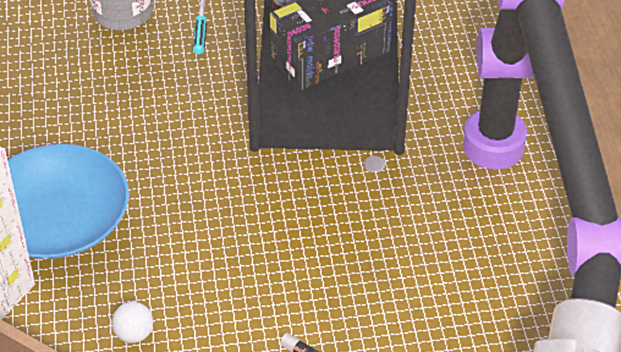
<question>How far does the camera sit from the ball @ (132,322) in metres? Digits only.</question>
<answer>1.40</answer>
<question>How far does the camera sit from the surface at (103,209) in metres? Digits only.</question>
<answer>1.53</answer>
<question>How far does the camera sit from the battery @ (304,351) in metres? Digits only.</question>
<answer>1.40</answer>
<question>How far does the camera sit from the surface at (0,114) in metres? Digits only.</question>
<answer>1.63</answer>
